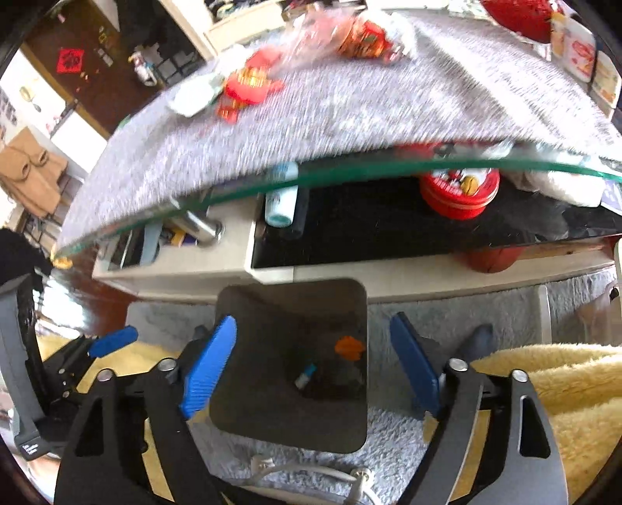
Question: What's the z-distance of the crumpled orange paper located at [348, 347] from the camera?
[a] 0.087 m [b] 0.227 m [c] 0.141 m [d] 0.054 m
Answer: b

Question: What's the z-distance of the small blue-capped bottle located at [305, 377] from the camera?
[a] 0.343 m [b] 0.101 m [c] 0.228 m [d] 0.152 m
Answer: c

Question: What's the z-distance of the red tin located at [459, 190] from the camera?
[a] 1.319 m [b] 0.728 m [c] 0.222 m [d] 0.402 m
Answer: c

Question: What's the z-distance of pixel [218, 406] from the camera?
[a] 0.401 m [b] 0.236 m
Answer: b

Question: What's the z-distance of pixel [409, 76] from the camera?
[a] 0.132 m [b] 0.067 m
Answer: a

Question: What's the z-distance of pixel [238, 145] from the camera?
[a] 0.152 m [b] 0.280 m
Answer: a

